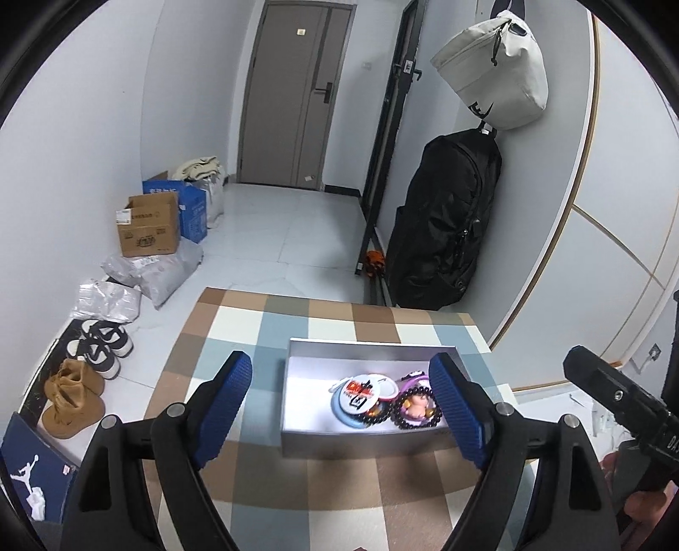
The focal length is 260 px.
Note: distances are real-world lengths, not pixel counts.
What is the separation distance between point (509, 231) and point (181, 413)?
1.901ft

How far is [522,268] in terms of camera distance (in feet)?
1.353

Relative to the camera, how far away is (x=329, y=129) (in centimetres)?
208.5

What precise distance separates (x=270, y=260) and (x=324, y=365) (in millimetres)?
1083

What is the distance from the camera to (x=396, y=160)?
1248 millimetres

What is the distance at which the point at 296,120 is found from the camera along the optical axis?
2.014 m

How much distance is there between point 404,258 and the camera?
60.8 centimetres

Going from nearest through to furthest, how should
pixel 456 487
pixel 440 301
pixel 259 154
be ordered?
pixel 456 487
pixel 440 301
pixel 259 154

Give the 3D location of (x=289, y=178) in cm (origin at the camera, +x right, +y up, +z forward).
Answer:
(-48.2, 107.5, 235.1)

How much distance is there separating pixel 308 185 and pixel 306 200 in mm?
367

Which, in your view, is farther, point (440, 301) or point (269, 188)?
point (269, 188)

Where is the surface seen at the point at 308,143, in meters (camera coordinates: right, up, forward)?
(-0.281, 1.362, 2.155)

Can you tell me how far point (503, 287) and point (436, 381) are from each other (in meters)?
0.474

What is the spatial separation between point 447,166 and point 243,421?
55.5 cm

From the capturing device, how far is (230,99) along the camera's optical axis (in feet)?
5.598

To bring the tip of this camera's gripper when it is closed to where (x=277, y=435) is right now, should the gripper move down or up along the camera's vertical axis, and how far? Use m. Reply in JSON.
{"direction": "down", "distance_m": 0.104}

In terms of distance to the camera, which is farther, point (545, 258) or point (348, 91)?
point (348, 91)

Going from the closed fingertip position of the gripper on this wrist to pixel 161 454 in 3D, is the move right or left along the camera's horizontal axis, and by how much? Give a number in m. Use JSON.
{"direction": "left", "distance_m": 0.047}

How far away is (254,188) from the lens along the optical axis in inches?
87.55

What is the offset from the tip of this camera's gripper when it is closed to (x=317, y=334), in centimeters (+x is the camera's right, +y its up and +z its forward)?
(-2.8, -2.4, 21.0)

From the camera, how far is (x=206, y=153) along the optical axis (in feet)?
5.345

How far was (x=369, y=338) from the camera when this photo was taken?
0.351 metres

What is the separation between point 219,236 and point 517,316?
145.1 cm

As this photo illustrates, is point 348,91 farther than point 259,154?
No

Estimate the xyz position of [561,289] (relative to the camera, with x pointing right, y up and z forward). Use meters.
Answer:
(0.483, 0.000, 0.417)

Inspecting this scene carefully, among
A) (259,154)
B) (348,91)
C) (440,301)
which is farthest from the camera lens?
(259,154)

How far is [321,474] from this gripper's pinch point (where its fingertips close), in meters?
0.143
